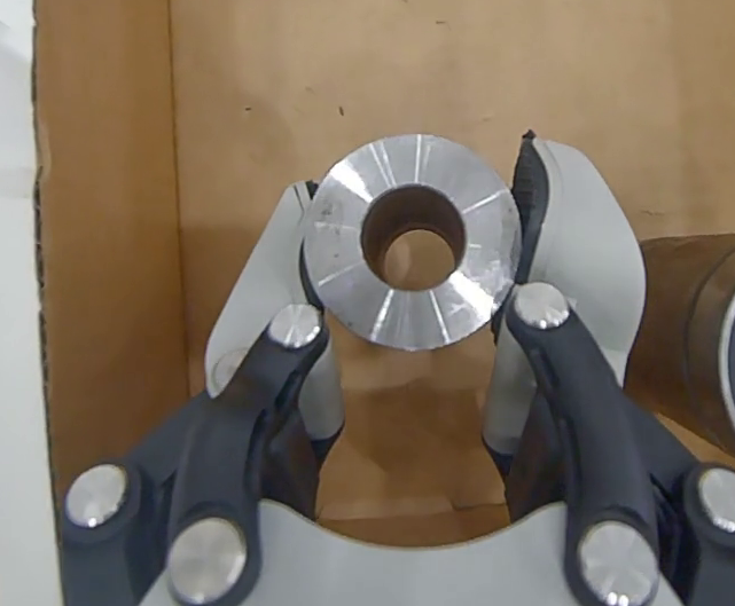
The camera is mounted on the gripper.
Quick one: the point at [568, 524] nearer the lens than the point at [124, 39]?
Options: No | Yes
Yes

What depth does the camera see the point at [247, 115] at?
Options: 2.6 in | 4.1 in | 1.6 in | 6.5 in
6.5 in

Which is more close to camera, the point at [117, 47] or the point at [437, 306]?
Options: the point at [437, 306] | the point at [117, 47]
the point at [437, 306]

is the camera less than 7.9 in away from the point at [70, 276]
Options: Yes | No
Yes

